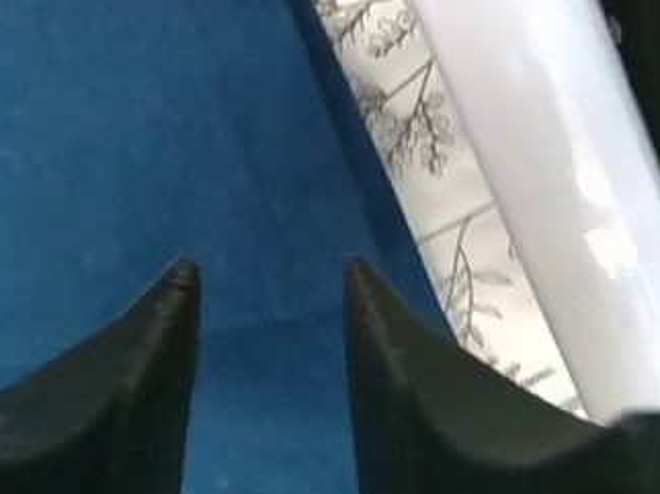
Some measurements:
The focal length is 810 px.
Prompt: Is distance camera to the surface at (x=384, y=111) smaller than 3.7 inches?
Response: No.

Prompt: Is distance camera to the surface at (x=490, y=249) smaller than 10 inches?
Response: Yes.

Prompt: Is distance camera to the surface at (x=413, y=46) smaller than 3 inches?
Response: No.

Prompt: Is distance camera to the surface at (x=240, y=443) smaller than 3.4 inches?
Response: No.

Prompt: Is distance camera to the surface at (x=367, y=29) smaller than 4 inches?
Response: No.

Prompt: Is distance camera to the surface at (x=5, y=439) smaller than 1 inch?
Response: No.

